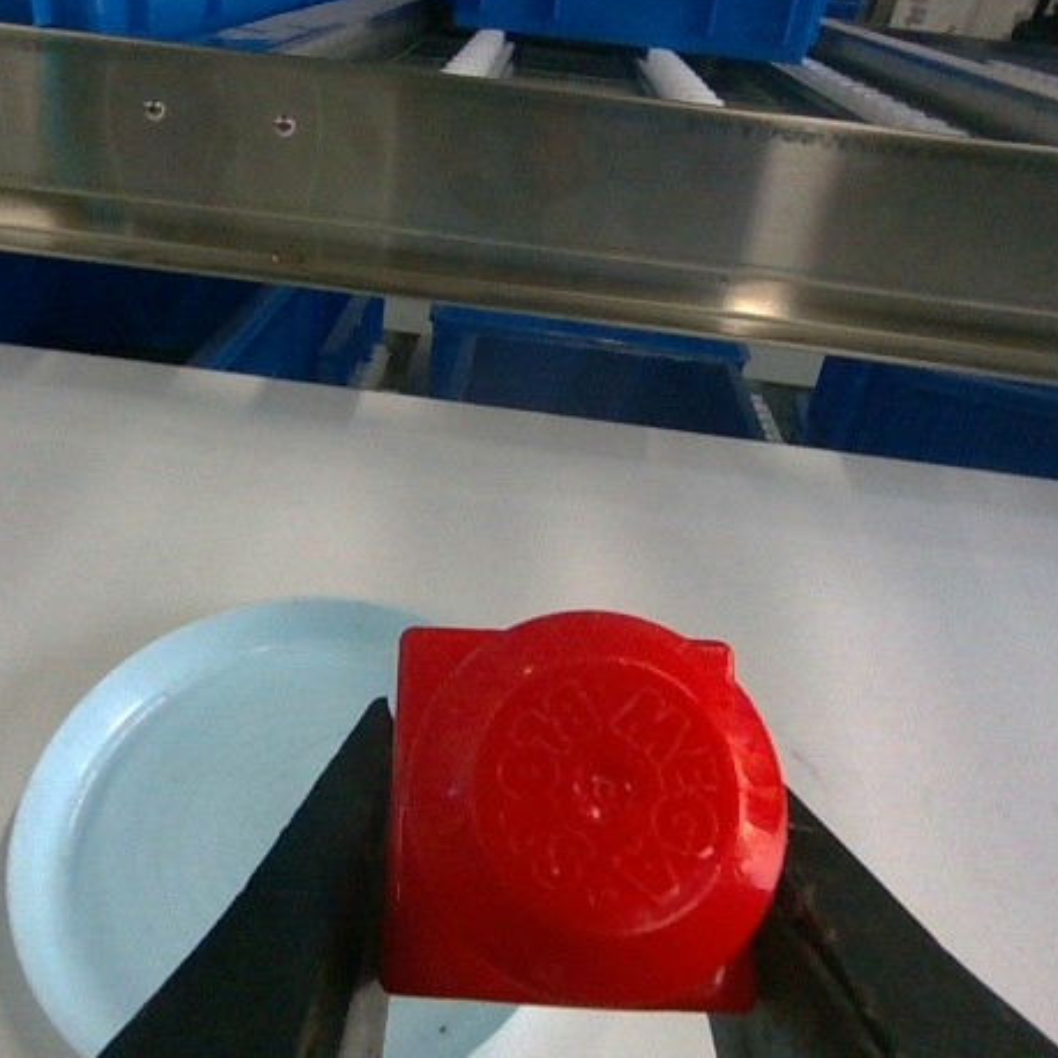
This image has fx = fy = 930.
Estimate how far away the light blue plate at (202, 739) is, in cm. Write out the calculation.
Actual size ≈ 15.9 cm
Edges: (24, 972), (311, 598)
Size in the image = √((311 − 24)² + (972 − 598)²) = 471 px
Depth = focal length × actual size / size in the image = 930 × 15.9 / 471 = 31.4 cm
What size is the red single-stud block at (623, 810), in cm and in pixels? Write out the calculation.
Actual size ≈ 3.1 cm
Edges: (393, 797), (785, 820)
Size in the image = √((785 − 393)² + (820 − 797)²) = 393 px
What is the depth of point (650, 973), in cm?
6.6
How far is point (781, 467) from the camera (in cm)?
50.2
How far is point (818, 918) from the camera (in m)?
0.069
